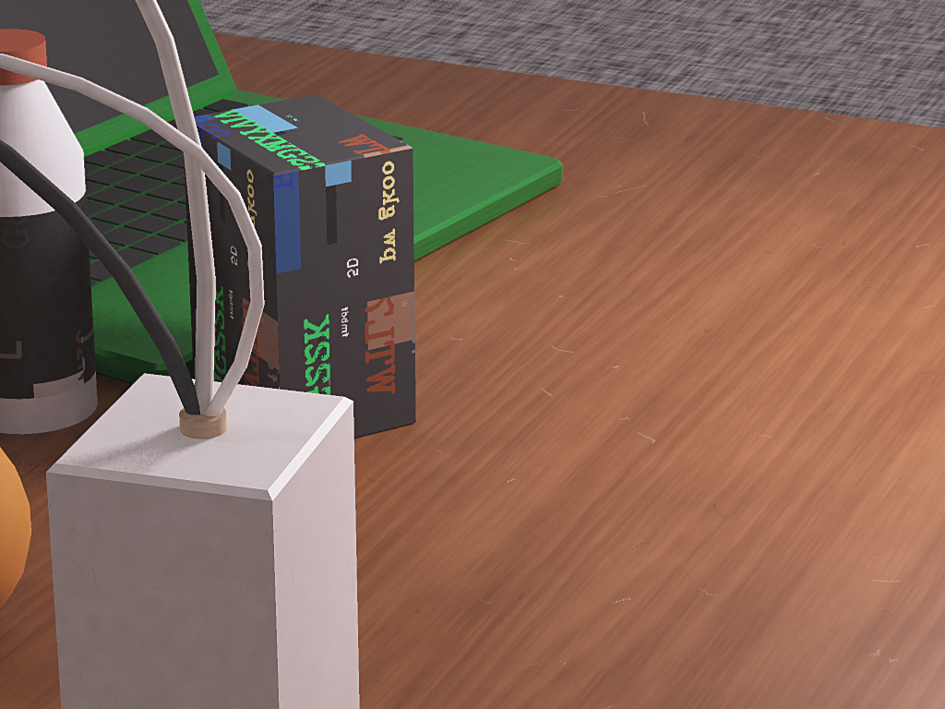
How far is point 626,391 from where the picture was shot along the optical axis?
1.195 m

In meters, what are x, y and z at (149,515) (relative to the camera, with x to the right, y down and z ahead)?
(-0.088, 0.044, 0.804)

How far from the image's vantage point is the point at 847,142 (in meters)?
1.478

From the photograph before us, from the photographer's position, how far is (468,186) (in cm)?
138.3

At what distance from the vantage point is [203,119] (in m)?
1.152

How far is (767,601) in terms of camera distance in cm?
102.9

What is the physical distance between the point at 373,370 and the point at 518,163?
288 millimetres

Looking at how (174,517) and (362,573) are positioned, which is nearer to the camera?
(174,517)

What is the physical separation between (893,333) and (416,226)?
0.225m

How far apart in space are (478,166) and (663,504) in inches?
13.69

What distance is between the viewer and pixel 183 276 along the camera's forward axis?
127.9 centimetres

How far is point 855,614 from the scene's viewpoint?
1020 millimetres

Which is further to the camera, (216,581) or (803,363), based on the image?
(803,363)

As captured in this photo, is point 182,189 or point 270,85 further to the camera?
point 270,85

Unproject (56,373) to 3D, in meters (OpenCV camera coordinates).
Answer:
(-0.162, 0.007, 1.154)

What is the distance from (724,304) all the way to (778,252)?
0.068 m

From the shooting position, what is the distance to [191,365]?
1.201 metres

